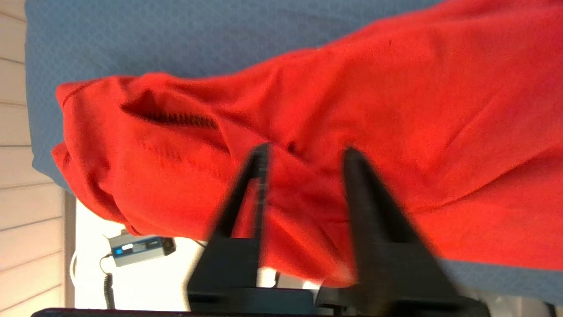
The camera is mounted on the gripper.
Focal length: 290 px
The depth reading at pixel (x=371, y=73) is 143 mm.
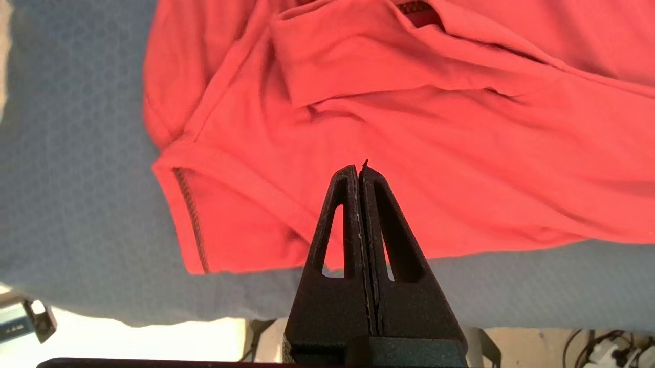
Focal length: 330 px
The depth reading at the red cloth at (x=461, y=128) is 219 mm.
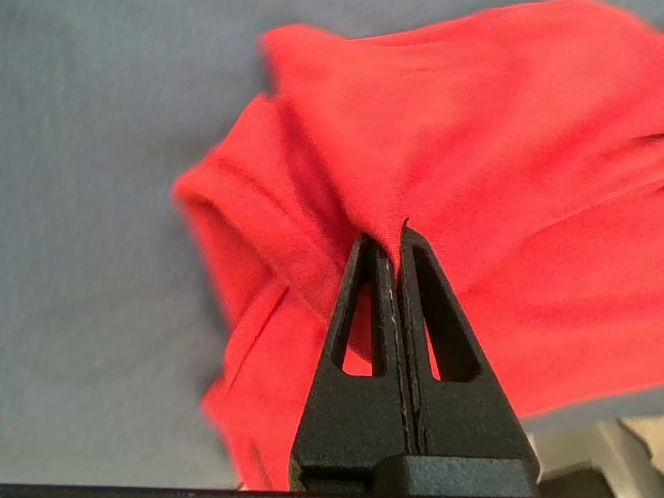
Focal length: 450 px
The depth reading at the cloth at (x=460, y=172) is 171 mm.
